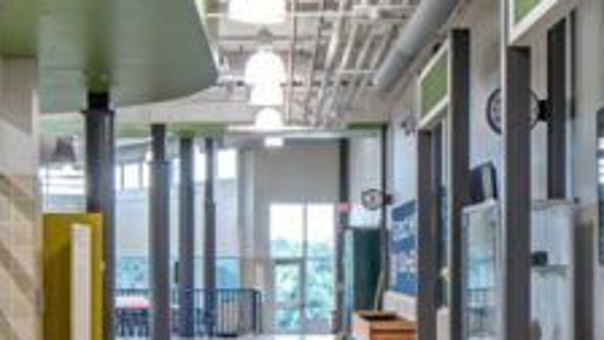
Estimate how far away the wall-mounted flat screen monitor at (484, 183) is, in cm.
1073.0
